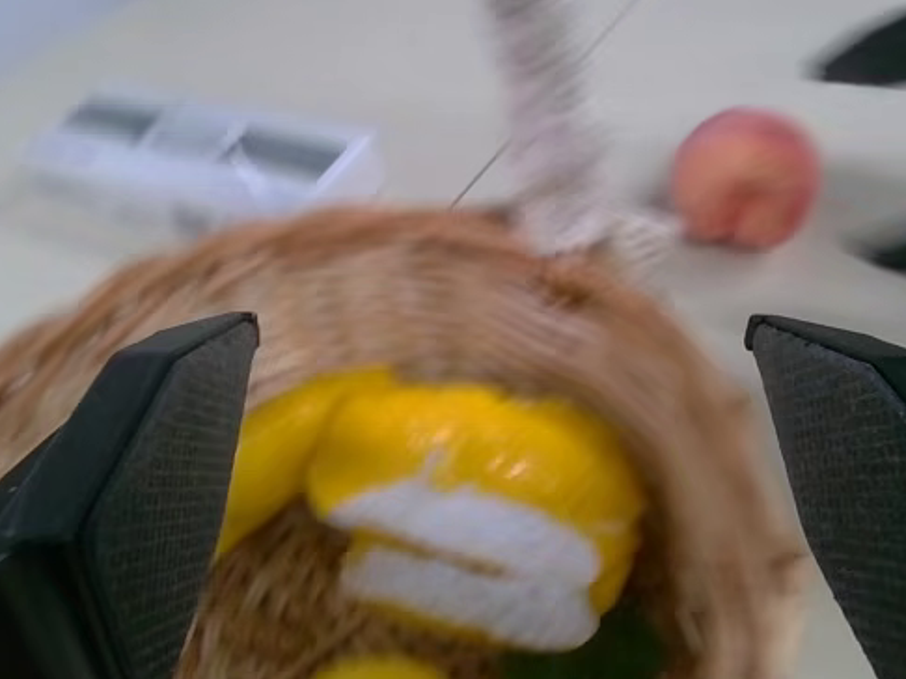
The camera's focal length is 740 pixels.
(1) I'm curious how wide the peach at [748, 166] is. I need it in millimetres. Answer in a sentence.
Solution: My estimate is 57 mm.
